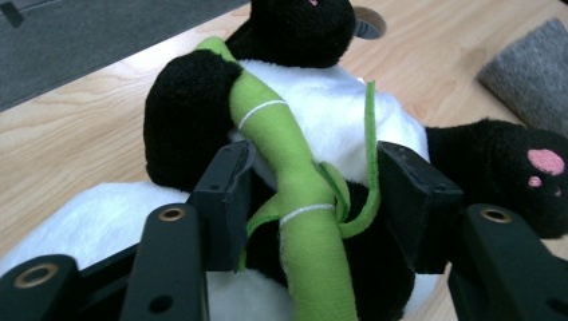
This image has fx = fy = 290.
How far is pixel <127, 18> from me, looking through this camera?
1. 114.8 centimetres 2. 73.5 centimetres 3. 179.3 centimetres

1

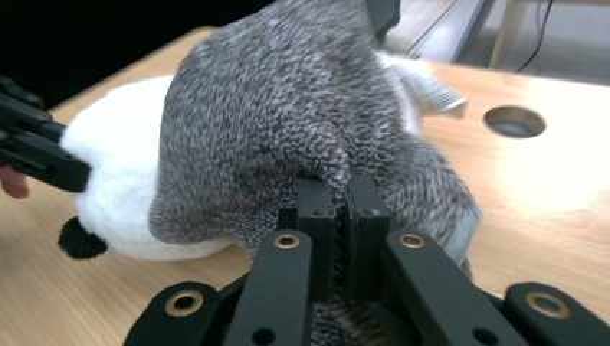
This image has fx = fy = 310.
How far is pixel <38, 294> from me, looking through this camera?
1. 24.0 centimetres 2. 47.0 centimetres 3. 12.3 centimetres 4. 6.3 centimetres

1

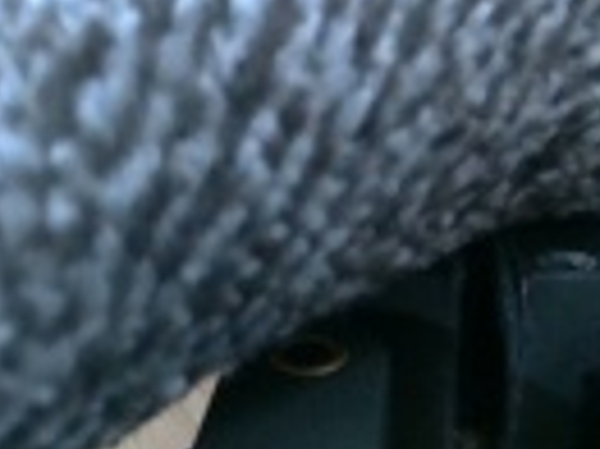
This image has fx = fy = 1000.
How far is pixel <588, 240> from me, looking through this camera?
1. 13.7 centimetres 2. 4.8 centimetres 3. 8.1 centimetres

3

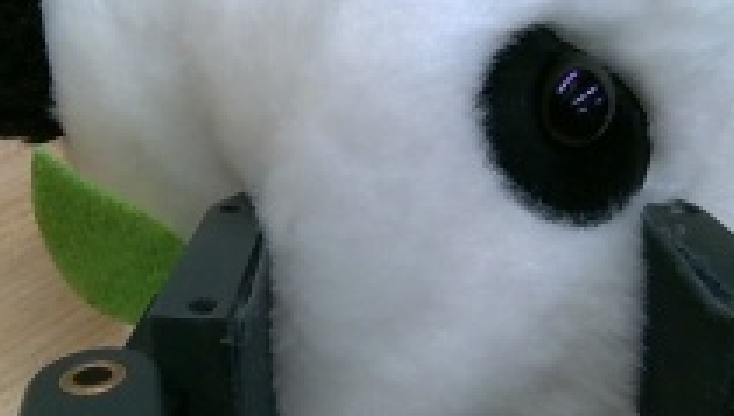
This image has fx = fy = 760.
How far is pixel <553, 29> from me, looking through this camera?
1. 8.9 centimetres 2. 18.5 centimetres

1

